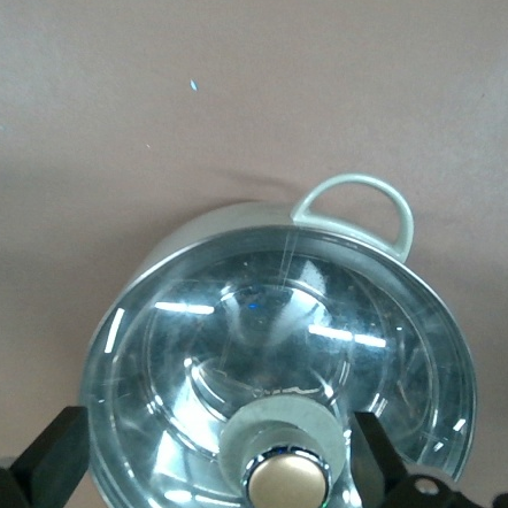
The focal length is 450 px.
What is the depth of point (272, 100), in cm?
35.6
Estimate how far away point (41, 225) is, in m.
0.37
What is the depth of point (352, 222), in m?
0.38
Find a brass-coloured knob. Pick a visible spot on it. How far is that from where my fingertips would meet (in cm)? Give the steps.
Where the fingertips would meet: at (220, 434), depth ~ 16.4 cm
Brass-coloured knob: at (284, 486), depth ~ 20.9 cm
Ahead = object depth - fingertip depth = 20.9 - 16.4 = 4.5 cm
Right of the fingertips ~ 2.7 cm
Down from the fingertips ~ 4.2 cm
Total distance = sqrt(ahead**2 + right**2 + down**2) = sqrt(4.5**2 + 2.7**2 + 4.2**2) = 6.7 cm
